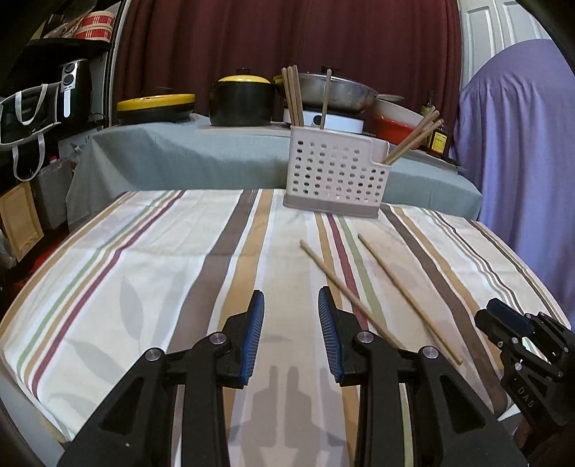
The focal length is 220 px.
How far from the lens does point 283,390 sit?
0.133 metres

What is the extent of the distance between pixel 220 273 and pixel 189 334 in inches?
3.28

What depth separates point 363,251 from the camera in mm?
298

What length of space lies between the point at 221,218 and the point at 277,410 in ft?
0.942

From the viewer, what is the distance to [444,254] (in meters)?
0.314

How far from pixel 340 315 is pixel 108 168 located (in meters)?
0.749

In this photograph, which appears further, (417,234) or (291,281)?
(417,234)

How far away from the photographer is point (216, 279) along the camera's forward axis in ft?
0.729

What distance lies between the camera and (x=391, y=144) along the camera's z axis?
569mm

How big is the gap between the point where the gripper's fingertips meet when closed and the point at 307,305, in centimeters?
8.2

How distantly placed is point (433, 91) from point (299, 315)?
909 mm

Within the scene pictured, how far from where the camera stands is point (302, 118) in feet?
1.032

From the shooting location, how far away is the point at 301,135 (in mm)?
329

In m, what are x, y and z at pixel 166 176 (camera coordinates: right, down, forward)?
(-0.334, -0.177, 0.512)

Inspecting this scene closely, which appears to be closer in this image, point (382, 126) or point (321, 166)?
point (321, 166)

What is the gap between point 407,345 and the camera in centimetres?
16.9

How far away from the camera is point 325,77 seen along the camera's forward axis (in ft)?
1.416

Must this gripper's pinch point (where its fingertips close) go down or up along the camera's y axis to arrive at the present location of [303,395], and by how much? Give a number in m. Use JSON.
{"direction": "down", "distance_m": 0.076}

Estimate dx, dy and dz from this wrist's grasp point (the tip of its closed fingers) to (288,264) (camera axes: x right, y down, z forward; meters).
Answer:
(-0.002, -0.008, 0.128)

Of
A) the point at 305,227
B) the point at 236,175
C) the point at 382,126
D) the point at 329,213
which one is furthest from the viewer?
the point at 382,126

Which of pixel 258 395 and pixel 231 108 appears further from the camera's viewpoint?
pixel 231 108

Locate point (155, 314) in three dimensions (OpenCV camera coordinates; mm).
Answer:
(-126, 68, 170)

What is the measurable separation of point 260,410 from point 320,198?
33.7 centimetres

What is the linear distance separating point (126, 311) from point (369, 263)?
0.948 feet

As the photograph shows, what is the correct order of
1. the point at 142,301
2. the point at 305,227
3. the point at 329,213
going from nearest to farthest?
the point at 142,301
the point at 305,227
the point at 329,213

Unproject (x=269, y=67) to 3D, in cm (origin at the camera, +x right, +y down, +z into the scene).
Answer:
(-9.6, -80.0, 77.4)

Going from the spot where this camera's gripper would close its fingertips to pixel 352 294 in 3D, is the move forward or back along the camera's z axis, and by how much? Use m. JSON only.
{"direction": "forward", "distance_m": 0.094}
